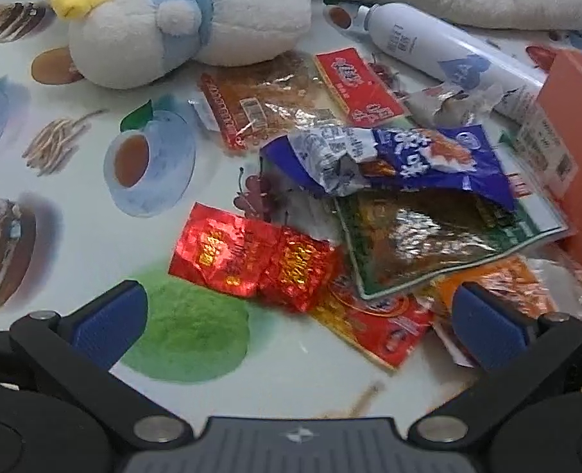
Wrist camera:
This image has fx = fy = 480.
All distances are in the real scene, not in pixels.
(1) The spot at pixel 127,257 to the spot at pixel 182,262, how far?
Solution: About 37 millimetres, straight-line.
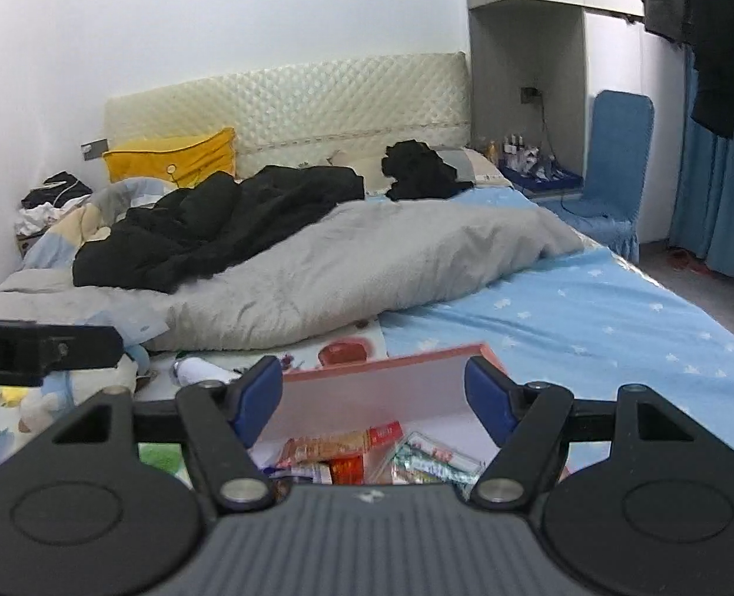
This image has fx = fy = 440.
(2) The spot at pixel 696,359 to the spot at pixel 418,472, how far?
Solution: About 536 millimetres, straight-line.
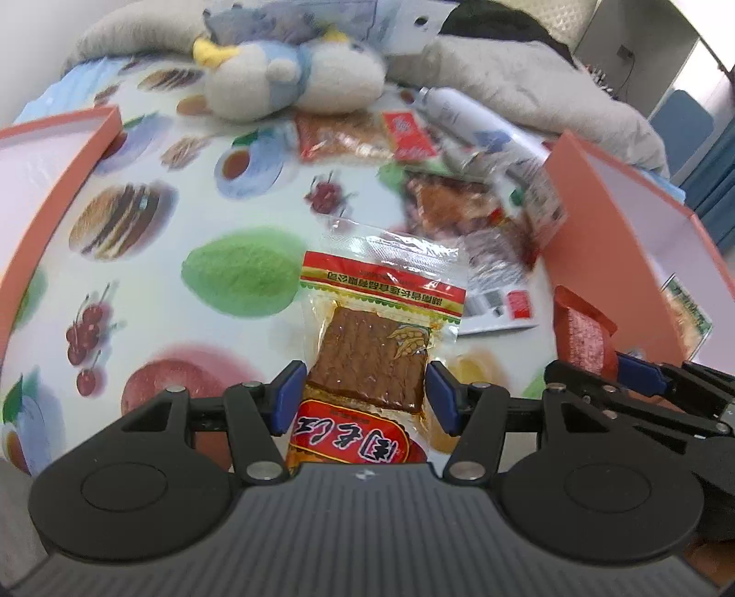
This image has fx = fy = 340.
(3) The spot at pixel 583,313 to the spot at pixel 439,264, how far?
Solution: About 97 millimetres, straight-line.
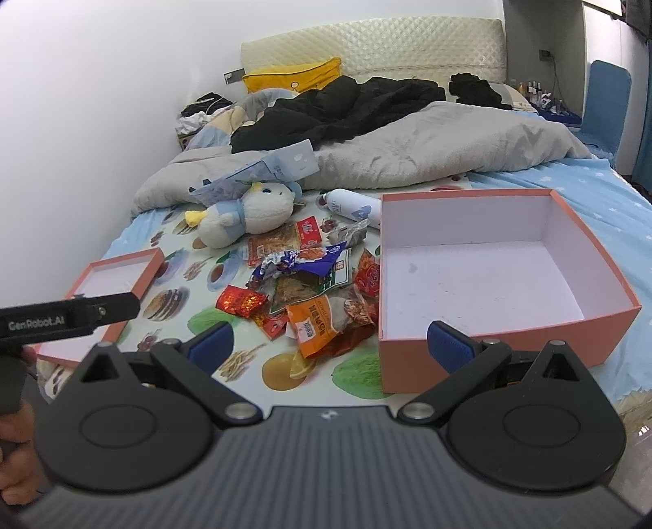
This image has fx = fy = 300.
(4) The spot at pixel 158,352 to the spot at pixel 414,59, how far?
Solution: About 2090 millimetres, straight-line.
